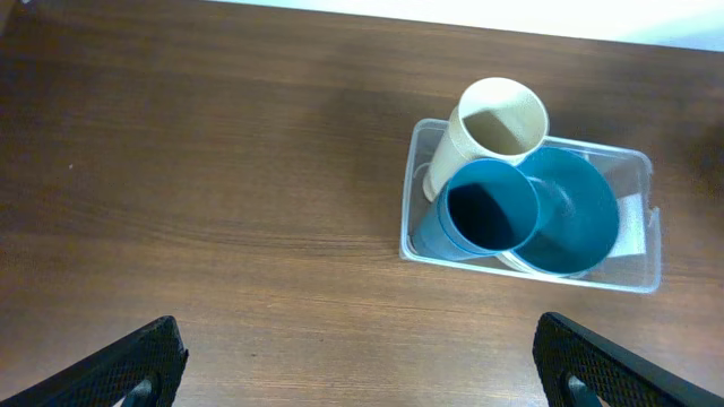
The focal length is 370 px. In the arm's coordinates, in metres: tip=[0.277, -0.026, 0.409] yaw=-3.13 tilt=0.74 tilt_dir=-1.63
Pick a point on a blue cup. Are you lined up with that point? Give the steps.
Blue cup: at (481, 216)
Going straight down, the gripper lands at: (342, 316)
Offset right in the picture ≈ 0.163 m
Offset up in the picture ≈ 0.117 m
Picture right, in the arm's axes = (cos(yaw), sin(yaw)) = (cos(-3.13), sin(-3.13)) = (-1.000, -0.012)
Picture up, in the arm's axes = (-sin(yaw), cos(yaw)) = (0.012, -1.000)
Move = offset right × picture right + offset up × picture up = 0.163 × (-1.000, -0.012) + 0.117 × (0.012, -1.000) = (-0.162, -0.119) m
Target = tip + move = (0.277, -0.026) + (-0.162, -0.119) = (0.115, -0.145) m
Distance to move = √((-0.162)² + (-0.119)²) = 0.201 m
Lined up (within 0.02 m)? 0.201 ≥ 0.02, so no
